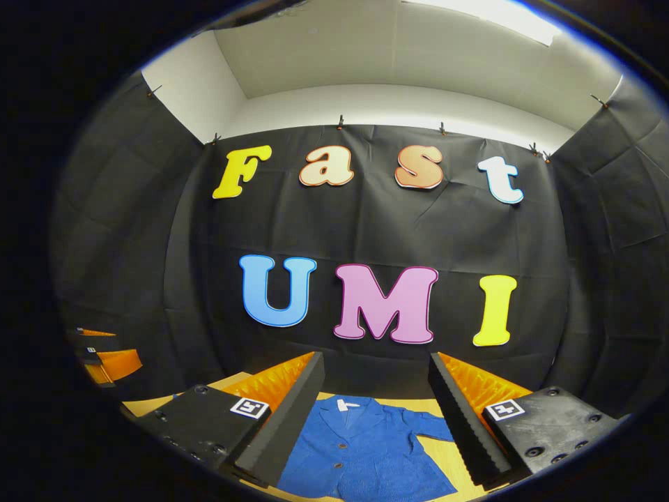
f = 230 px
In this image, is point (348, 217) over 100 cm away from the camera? no
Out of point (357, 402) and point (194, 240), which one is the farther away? Point (194, 240), it's more distant.
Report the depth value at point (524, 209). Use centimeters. The camera is 71.6 cm from point (524, 209).
